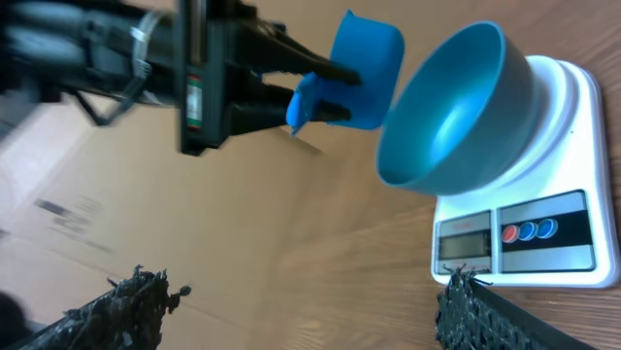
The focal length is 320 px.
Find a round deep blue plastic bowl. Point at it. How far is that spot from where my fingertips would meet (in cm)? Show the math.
Where the fingertips would meet: at (307, 289), depth ≈ 9.5 cm
Round deep blue plastic bowl: at (453, 97), depth ≈ 35.0 cm
Forward = object depth − fingertip depth = 35.0 − 9.5 = 25.5 cm
Right of the fingertips ≈ 16.3 cm
Down from the fingertips ≈ -11.9 cm
Straight-line distance = √(forward² + right² + down²) = √(25.5² + 16.3² + (-11.9)²) = 32.5 cm
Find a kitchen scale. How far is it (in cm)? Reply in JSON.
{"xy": [525, 228], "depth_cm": 23.8}
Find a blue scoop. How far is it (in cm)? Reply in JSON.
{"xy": [367, 49], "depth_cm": 21.9}
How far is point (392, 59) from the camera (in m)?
0.225
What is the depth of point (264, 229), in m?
1.000
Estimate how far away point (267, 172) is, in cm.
106.3
